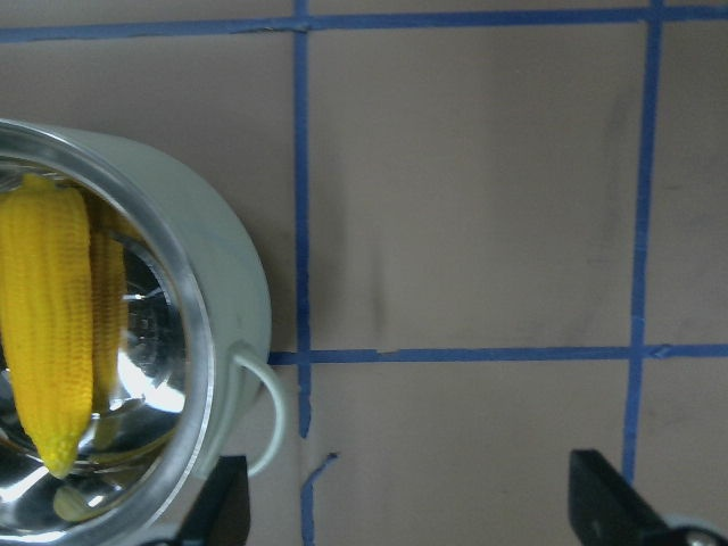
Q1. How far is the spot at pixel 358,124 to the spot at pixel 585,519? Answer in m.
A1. roughly 0.292 m

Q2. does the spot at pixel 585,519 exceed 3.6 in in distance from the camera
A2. yes

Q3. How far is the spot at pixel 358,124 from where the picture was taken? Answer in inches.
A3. roughly 14.4 in

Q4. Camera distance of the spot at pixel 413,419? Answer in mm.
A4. roughly 396 mm

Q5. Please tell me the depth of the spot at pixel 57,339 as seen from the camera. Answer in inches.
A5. roughly 12.0 in

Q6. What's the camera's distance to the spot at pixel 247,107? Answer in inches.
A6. roughly 14.5 in

